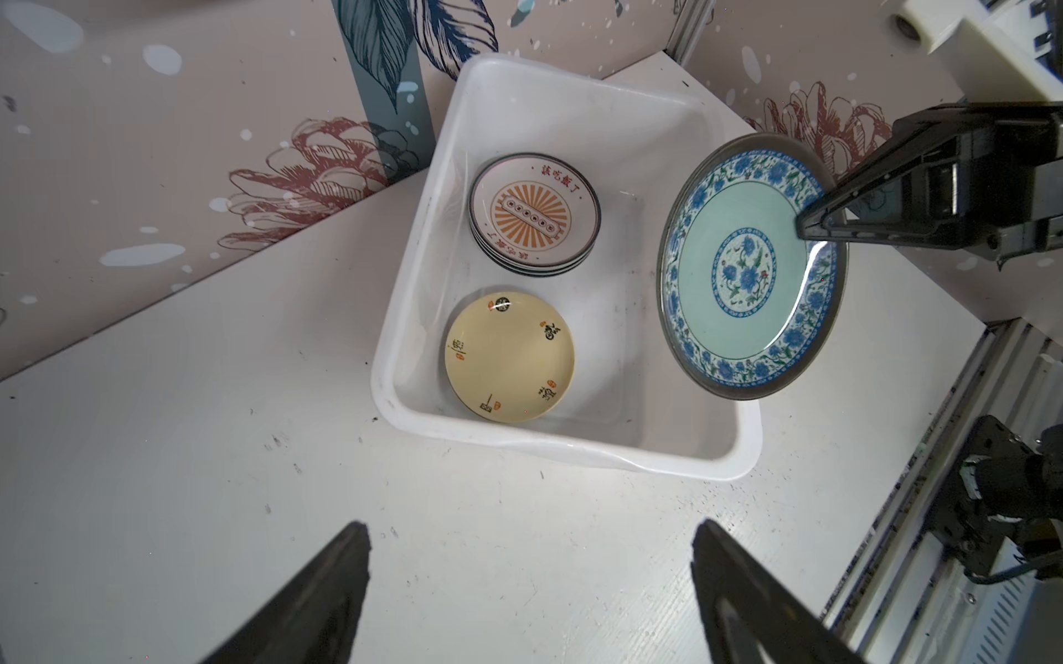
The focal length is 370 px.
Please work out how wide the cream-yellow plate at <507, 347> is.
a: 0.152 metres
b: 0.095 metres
a
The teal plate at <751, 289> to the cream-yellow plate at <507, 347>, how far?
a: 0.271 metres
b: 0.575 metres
a
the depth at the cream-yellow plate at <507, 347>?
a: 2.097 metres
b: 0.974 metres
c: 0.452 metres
c
